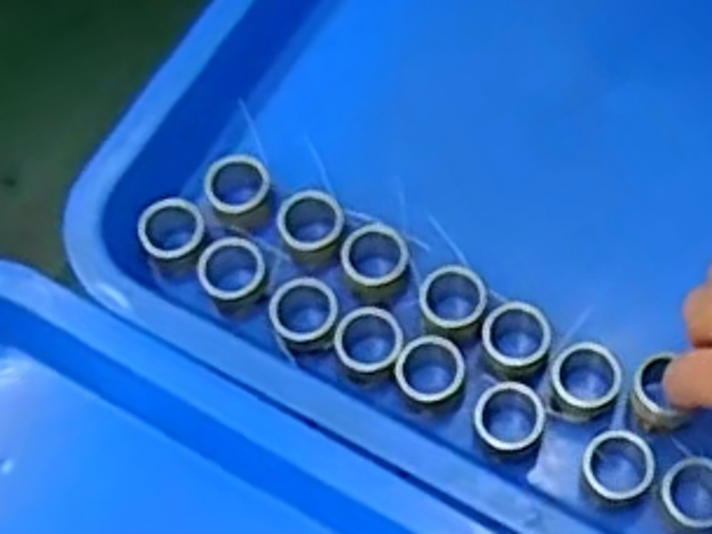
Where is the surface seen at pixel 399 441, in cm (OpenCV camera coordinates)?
(1.6, 6.4, 47.8)

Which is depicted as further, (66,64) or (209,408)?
(66,64)

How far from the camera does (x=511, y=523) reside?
0.445 m

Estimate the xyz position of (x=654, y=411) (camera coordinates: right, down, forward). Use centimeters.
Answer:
(10.6, 5.1, 46.1)

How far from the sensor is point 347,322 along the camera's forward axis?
0.488 meters

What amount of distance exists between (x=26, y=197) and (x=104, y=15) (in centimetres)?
10.0

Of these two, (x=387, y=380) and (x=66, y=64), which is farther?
(x=66, y=64)

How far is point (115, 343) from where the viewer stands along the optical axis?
1.631 feet

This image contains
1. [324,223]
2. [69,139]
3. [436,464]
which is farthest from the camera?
[69,139]

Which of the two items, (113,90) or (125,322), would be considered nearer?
(125,322)

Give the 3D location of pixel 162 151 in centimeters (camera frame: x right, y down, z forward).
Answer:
(-7.5, -4.5, 52.0)

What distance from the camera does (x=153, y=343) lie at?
1.625 feet

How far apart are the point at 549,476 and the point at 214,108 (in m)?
0.198

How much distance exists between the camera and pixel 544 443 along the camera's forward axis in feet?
1.580

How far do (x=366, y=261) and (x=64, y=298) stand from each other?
114 millimetres

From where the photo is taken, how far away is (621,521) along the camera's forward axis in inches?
18.37

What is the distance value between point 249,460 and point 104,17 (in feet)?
0.736

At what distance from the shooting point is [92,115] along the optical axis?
58.0 cm

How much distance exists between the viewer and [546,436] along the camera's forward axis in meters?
0.482

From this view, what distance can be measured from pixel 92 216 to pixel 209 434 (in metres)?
0.093

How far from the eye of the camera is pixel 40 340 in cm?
50.5

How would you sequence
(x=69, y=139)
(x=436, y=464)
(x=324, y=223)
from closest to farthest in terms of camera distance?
(x=436, y=464)
(x=324, y=223)
(x=69, y=139)

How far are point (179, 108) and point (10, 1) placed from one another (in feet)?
0.443
